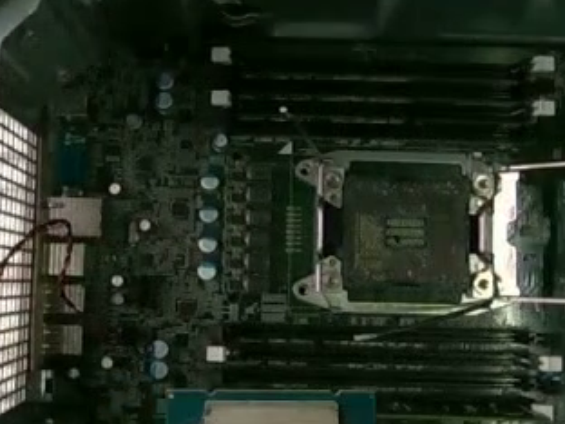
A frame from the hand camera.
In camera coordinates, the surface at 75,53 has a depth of 27.1 cm.
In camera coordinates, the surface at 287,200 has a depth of 33.9 cm.
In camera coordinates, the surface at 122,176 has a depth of 33.6 cm.
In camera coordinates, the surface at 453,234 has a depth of 34.1 cm.
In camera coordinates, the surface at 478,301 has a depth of 33.9 cm.
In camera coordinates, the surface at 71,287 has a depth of 31.4 cm.
